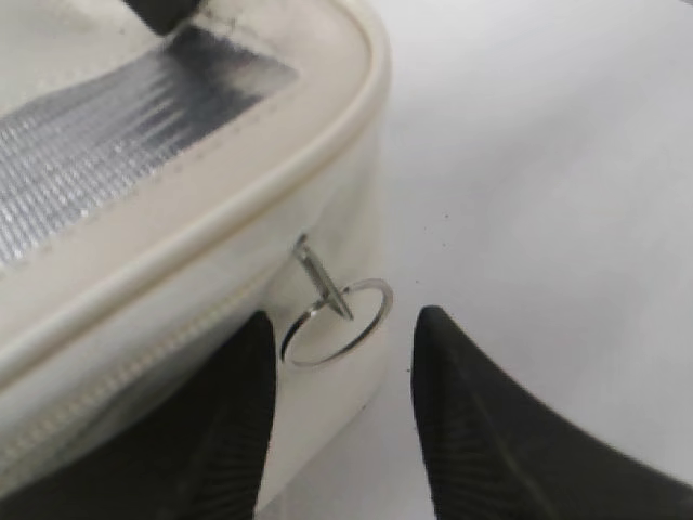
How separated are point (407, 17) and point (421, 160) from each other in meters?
0.091

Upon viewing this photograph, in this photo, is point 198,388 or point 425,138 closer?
point 198,388

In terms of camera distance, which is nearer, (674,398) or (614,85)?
(674,398)

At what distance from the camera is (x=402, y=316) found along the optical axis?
0.637 feet

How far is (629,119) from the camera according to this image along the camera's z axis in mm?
223

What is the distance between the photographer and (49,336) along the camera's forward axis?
72 mm

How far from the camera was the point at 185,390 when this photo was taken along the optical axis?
8.4 centimetres

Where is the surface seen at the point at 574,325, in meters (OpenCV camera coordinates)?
(0.078, 0.029, 0.184)

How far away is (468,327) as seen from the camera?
0.620 ft

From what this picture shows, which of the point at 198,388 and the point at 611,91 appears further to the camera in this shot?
the point at 611,91

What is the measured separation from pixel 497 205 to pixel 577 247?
3.3 cm

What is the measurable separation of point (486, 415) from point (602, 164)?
170 mm

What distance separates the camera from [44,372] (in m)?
0.072

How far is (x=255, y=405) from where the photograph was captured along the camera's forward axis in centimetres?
10.0

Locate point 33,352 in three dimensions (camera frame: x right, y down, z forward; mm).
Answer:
(-42, 15, 71)

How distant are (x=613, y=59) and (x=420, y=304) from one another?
14.8cm

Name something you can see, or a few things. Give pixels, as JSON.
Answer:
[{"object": "zipper", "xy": [142, 359]}]

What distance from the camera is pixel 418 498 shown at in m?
0.164
